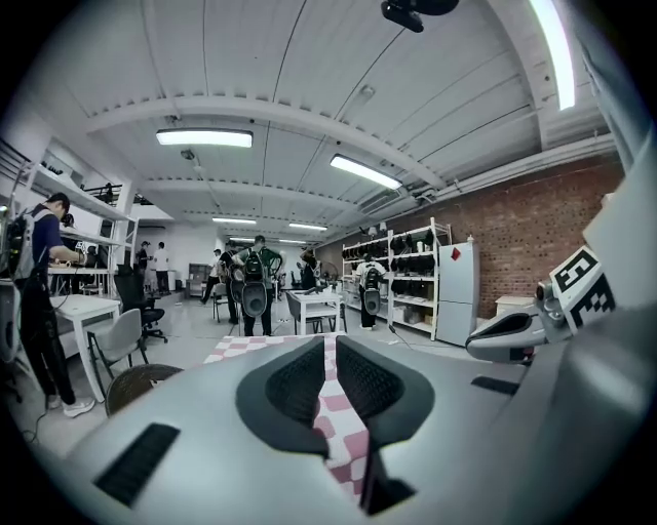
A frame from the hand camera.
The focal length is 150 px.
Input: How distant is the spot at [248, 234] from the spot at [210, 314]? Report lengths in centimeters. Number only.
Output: 253
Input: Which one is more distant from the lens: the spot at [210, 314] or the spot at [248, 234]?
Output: spot at [248, 234]
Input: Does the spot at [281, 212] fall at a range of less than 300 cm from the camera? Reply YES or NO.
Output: NO.
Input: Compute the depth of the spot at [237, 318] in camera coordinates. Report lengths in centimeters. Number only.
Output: 276
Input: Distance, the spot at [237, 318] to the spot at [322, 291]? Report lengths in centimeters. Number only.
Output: 193
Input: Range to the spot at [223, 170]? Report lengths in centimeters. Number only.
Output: 221
